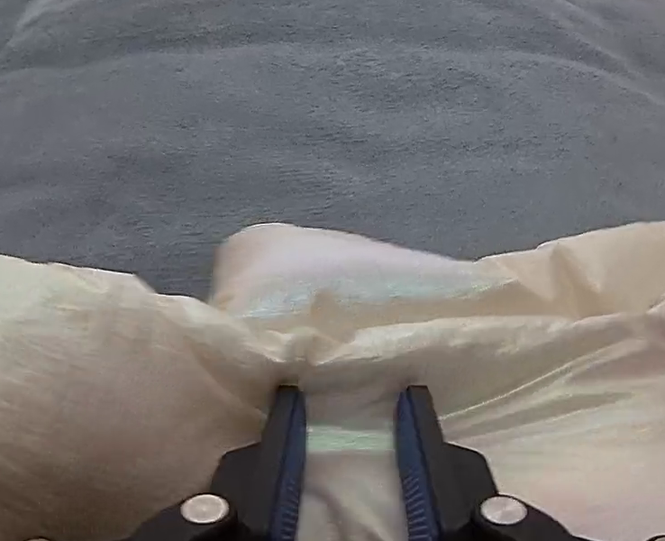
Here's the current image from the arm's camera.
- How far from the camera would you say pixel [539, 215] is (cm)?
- 22.0 cm
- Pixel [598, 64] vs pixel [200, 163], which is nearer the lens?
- Pixel [200, 163]
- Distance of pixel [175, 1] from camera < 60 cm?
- Yes
